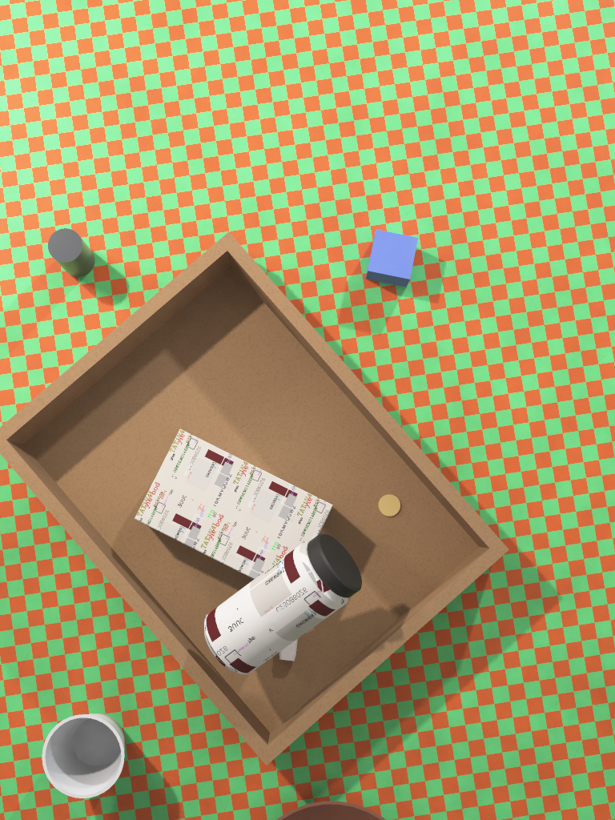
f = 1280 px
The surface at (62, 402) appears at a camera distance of 4.1 feet.
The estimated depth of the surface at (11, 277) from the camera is 4.2 feet.
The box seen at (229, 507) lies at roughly 4.0 feet from the camera.
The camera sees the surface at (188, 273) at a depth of 4.0 feet.
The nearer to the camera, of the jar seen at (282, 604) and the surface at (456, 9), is the jar seen at (282, 604).
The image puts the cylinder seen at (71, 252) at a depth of 4.0 feet.
